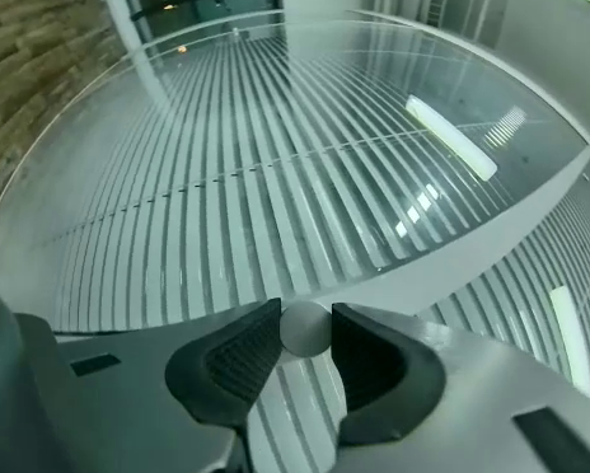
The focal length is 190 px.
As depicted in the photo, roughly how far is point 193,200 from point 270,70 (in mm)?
361

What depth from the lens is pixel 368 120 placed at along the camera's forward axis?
0.779 ft

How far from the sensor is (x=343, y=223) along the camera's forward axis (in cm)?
18.0

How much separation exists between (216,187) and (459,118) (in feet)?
1.35

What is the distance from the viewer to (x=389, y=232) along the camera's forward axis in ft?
0.56

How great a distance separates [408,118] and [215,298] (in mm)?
349

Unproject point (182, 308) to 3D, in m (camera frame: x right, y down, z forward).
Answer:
(-0.102, 0.068, 0.162)

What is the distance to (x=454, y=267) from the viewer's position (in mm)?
111

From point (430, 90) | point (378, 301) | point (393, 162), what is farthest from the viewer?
point (430, 90)

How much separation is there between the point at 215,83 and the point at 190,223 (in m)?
0.36

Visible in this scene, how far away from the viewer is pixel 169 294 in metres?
0.17

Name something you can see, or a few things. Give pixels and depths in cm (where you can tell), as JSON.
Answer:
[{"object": "small round grey knob", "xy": [304, 328]}, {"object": "blinds", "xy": [277, 160], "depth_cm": 21.8}]

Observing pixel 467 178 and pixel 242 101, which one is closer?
pixel 467 178

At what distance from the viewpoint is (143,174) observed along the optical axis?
0.765 feet

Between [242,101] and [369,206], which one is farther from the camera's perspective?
[242,101]

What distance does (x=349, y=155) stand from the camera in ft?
0.70

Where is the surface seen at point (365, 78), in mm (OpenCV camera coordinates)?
(145, -321, 297)

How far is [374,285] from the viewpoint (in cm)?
11.5
